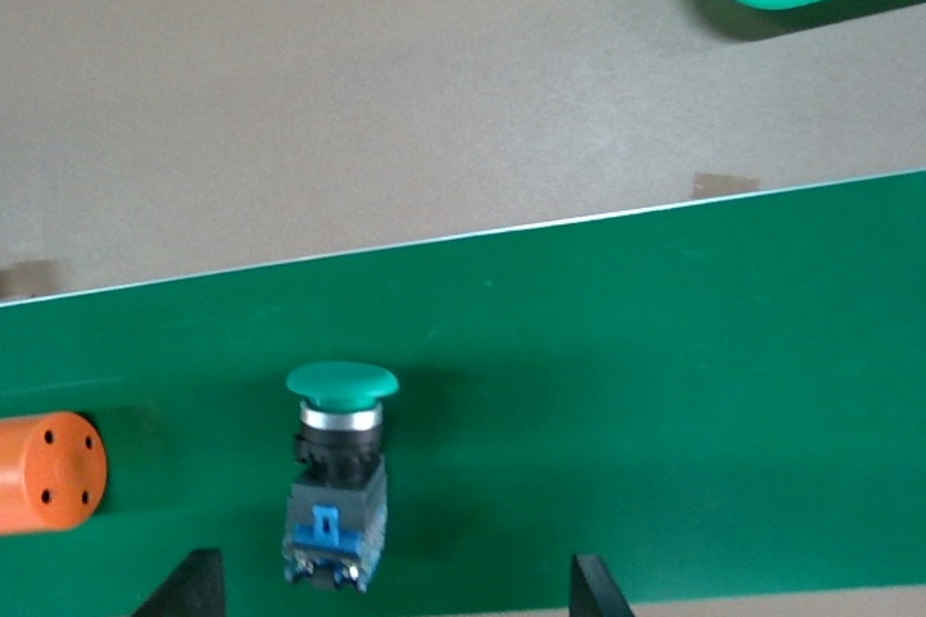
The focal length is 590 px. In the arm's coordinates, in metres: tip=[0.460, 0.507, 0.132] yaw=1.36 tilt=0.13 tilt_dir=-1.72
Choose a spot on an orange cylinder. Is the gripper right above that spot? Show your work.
Orange cylinder: pixel (25, 474)
Where the gripper would land: (434, 486)
Gap right in the image ≈ -0.141 m
Gap up in the image ≈ 0.013 m
Image right, in the arm's axes = (cos(yaw), sin(yaw)) = (cos(1.36), sin(1.36)) = (0.209, 0.978)
Image up, in the arm's axes = (-sin(yaw), cos(yaw)) = (-0.978, 0.209)
Move = gap right · image right + gap up · image up = -0.141 · (0.209, 0.978) + 0.013 · (-0.978, 0.209) = (-0.042, -0.135) m
New position = tip + move = (0.460, 0.507) + (-0.042, -0.135) = (0.418, 0.372) m
Length of the move = √((-0.042)² + (-0.135)²) = 0.141 m
Lined up (within 0.02 m)? 0.141 ≥ 0.02, so no
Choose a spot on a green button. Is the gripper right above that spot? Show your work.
Green button: pixel (333, 385)
Where the gripper would land: (434, 486)
Gap right in the image ≈ -0.031 m
Gap up in the image ≈ 0.044 m
Image right, in the arm's axes = (cos(yaw), sin(yaw)) = (cos(1.36), sin(1.36)) = (0.209, 0.978)
Image up, in the arm's axes = (-sin(yaw), cos(yaw)) = (-0.978, 0.209)
Move = gap right · image right + gap up · image up = -0.031 · (0.209, 0.978) + 0.044 · (-0.978, 0.209) = (-0.050, -0.021) m
New position = tip + move = (0.460, 0.507) + (-0.050, -0.021) = (0.410, 0.486) m
Length of the move = √((-0.050)² + (-0.021)²) = 0.054 m
Lined up (within 0.02 m)? 0.054 ≥ 0.02, so no
